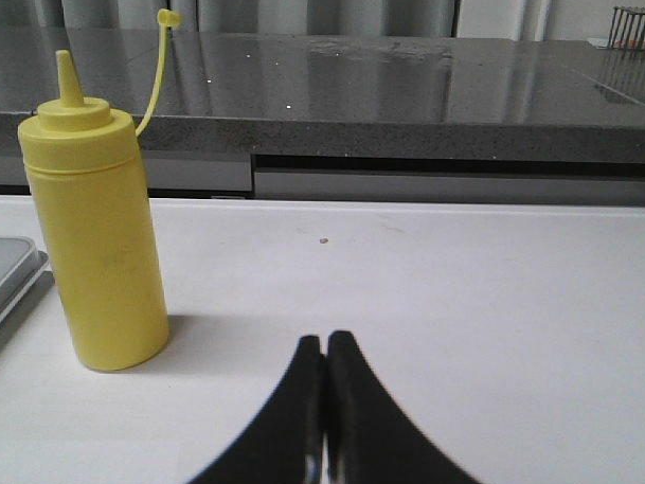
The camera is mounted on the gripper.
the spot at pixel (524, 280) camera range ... 46 cm
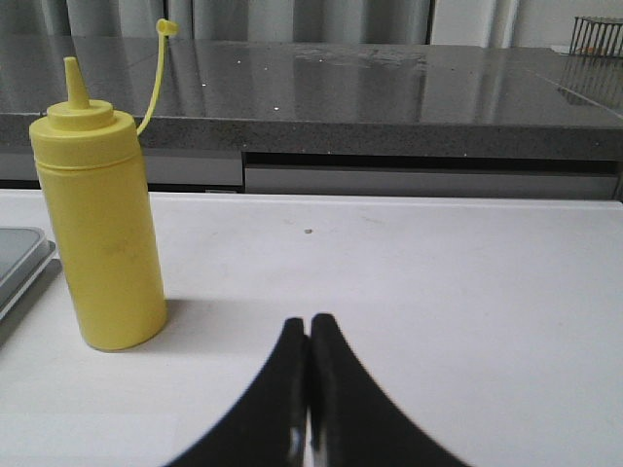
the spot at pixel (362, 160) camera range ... 60 cm
